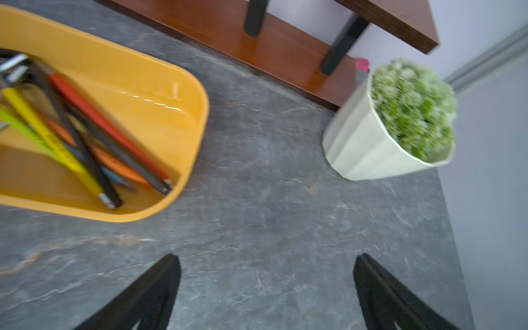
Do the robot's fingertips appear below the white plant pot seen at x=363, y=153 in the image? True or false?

True.

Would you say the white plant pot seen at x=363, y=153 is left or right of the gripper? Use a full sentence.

To line up with the white plant pot seen at x=363, y=153, the gripper must shift right.

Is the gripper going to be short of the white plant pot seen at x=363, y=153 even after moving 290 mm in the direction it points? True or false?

False.

